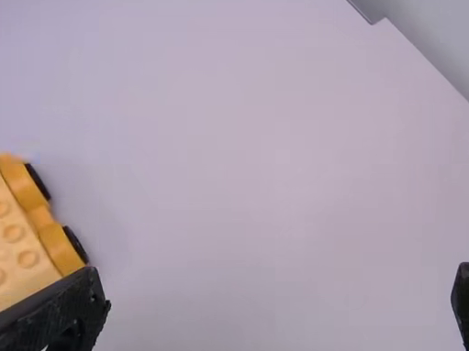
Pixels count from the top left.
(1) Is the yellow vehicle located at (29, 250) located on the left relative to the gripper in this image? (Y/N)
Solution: Y
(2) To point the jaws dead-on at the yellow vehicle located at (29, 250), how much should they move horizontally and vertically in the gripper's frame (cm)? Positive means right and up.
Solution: [-13.0, -5.4]
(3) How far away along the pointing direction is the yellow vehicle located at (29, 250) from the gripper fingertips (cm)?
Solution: 7.5
